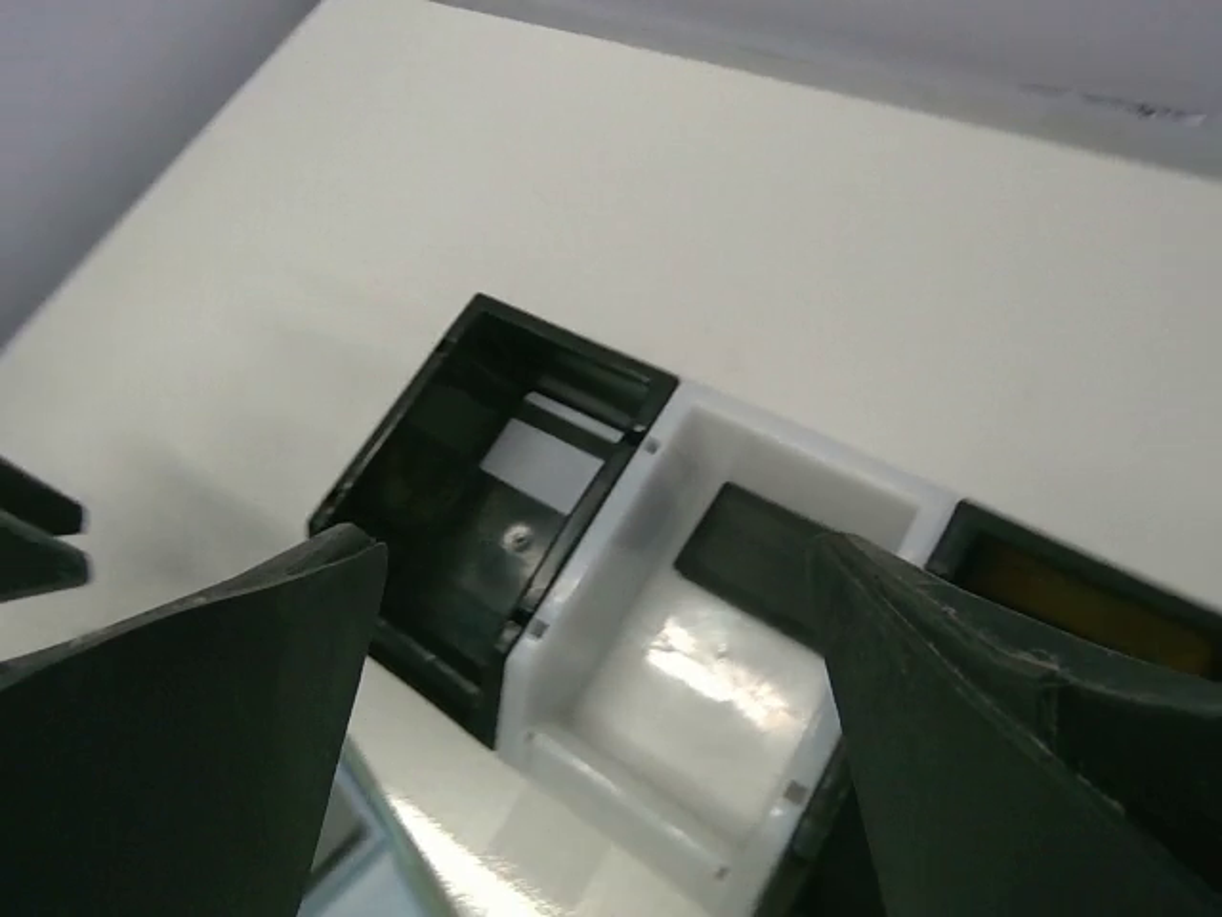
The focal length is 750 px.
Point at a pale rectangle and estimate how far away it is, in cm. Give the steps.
Pixel: (535, 459)
Edges: (526, 493), (553, 439)
Span in the image = √((553 − 526)² + (493 − 439)²) = 60 px
Real span ≈ 3.3 cm
Distance = focal length × real span ÷ span in the image = 750 × 3.3 ÷ 60 = 41.2 cm
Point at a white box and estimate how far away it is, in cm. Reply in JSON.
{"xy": [573, 574], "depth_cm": 30.0}
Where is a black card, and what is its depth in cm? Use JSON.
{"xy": [749, 551], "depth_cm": 36.2}
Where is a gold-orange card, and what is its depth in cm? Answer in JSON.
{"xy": [1079, 583], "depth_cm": 26.9}
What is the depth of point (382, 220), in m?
0.517
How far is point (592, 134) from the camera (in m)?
0.511
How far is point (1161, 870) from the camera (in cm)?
6.0
